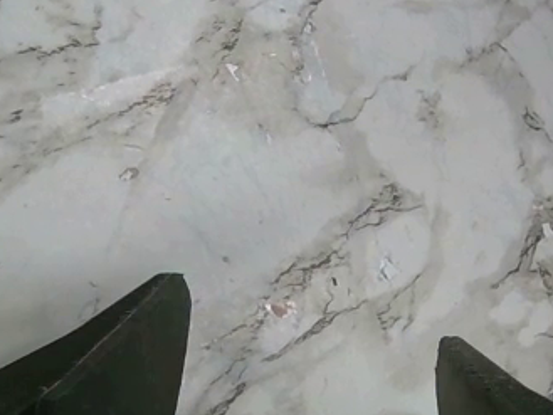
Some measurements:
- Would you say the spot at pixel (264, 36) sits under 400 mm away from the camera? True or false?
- true
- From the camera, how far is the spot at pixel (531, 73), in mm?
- The camera is separated from the spot at pixel (531, 73) by 301 mm.
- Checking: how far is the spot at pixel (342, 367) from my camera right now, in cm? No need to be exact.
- The spot at pixel (342, 367) appears at a camera distance of 24 cm.
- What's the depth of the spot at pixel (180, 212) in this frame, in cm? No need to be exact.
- In this image, the depth of the spot at pixel (180, 212) is roughly 22 cm.
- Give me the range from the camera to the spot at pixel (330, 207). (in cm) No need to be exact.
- In this image, the depth of the spot at pixel (330, 207) is roughly 24 cm.
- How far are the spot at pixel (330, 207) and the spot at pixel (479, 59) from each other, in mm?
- The vector from the spot at pixel (330, 207) to the spot at pixel (479, 59) has a length of 103 mm.
